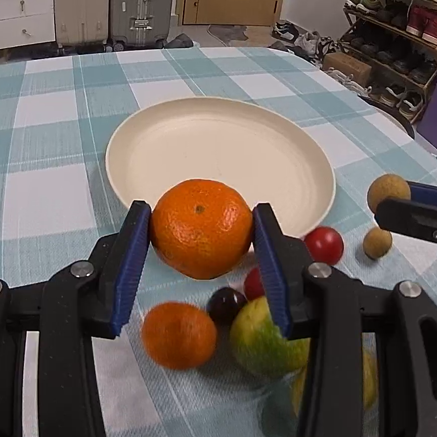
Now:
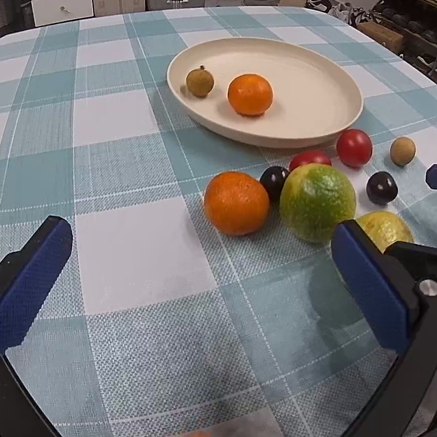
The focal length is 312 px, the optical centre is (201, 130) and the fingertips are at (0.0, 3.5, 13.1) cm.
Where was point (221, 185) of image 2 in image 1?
[161, 321]
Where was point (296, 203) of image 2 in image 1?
[247, 351]
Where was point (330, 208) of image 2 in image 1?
[285, 358]
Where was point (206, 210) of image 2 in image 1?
[145, 346]
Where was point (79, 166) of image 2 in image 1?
[8, 267]
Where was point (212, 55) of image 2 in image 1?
[165, 119]
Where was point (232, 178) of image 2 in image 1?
[174, 312]
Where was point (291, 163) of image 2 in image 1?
[244, 283]
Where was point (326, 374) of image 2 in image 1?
out of view
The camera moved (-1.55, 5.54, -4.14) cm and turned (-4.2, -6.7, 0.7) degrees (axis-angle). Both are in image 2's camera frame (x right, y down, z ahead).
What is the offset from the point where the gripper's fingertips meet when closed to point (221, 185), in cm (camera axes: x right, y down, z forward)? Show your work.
Same point in image 1: (161, 321)
Lens distortion: too large to triangulate
Depth ≈ 18.2 cm
Right of the camera = (x − centre x) × depth / focal length = (221 − 201) × 18.2 / 312 = 1.2 cm
Down from the camera = (y − centre y) × depth / focal length = (185 − 130) × 18.2 / 312 = 3.2 cm
From the fingertips = (right, down, depth) − fingertips = (1.2, 3.2, 18.2) − (0.0, 3.5, 13.1) = (1.2, -0.3, 5.1) cm
Between the fingers? no
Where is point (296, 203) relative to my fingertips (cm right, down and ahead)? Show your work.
Same point in image 1: (247, 351)
Lens distortion: too large to triangulate
Depth ≈ 16.5 cm
Right of the camera ≈ 5.3 cm
Down from the camera ≈ 4.1 cm
From the fingertips = (right, down, depth) − fingertips = (5.3, 4.1, 16.5) − (0.0, 3.5, 13.1) = (5.3, 0.6, 3.4) cm
Between the fingers? no
